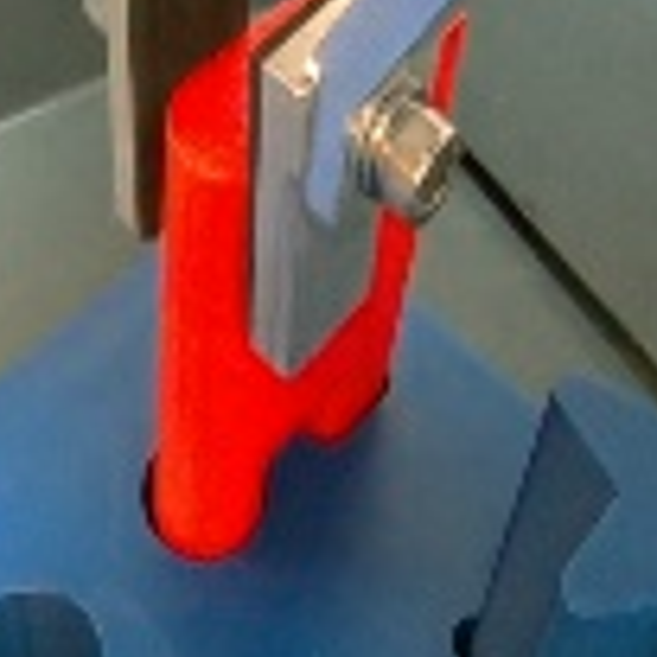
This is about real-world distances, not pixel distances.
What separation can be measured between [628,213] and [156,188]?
17.0 centimetres

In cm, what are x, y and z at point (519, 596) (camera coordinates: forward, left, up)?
(15.7, -2.9, -3.1)

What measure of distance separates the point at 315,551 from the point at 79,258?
0.421 feet

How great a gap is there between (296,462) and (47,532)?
4.9cm

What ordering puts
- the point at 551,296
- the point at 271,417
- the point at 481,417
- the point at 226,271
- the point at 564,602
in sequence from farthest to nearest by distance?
the point at 551,296 → the point at 481,417 → the point at 271,417 → the point at 226,271 → the point at 564,602

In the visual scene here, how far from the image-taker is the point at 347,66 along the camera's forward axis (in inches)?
4.48

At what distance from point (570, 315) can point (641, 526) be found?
0.533ft

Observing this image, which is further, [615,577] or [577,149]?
[577,149]

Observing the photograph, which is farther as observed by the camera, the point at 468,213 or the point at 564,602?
the point at 468,213

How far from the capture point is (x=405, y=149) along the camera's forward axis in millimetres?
114

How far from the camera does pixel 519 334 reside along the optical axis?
11.18 inches

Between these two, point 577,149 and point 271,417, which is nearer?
point 271,417

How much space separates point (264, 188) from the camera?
13.1 centimetres

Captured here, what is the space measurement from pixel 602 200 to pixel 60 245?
15.2 cm

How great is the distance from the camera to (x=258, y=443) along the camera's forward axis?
6.88 inches

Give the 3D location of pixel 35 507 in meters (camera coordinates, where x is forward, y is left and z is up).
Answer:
(0.182, 0.056, -0.025)

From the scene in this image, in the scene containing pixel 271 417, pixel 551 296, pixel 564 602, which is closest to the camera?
pixel 564 602

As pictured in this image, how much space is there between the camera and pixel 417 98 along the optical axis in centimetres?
11.6

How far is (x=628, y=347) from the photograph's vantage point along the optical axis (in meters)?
0.285

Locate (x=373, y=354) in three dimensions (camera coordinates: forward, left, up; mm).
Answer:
(195, -8, -4)

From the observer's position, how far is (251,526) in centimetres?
18.3

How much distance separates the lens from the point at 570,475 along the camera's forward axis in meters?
0.142

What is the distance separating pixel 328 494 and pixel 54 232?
0.434 feet
